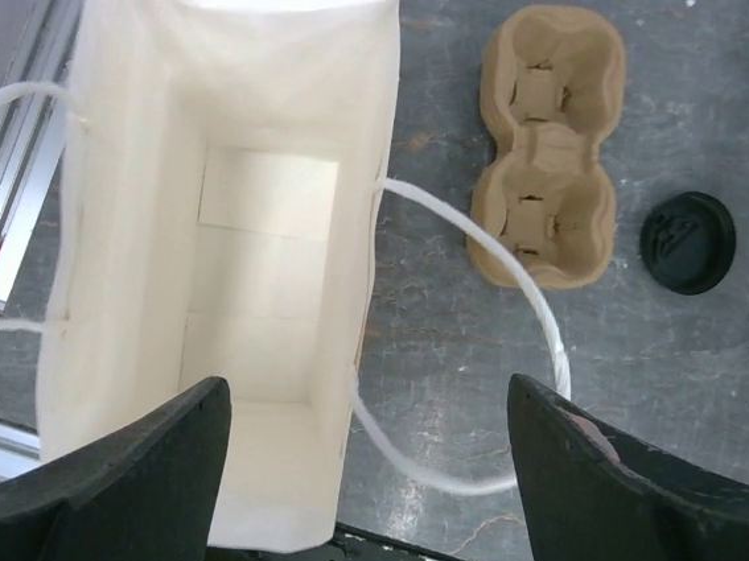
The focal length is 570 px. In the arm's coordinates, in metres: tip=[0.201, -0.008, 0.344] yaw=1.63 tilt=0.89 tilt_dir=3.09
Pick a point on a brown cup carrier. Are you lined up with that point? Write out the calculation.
Brown cup carrier: pixel (552, 58)
Going straight down, the gripper lands at: (342, 366)
Gap right in the image ~ 0.190 m
Gap up in the image ~ 0.231 m
Image right, in the arm's axes = (cos(yaw), sin(yaw)) = (cos(1.63), sin(1.63)) = (-0.059, 0.998)
Image up, in the arm's axes = (-sin(yaw), cos(yaw)) = (-0.998, -0.059)
Move = gap right * image right + gap up * image up = 0.190 * (-0.059, 0.998) + 0.231 * (-0.998, -0.059) = (-0.242, 0.176) m
New position = tip + move = (0.201, -0.008) + (-0.242, 0.176) = (-0.041, 0.168) m
Length of the move = sqrt((-0.242)**2 + 0.176**2) = 0.299 m
Lined up (within 0.02 m)? 0.299 >= 0.02, so no
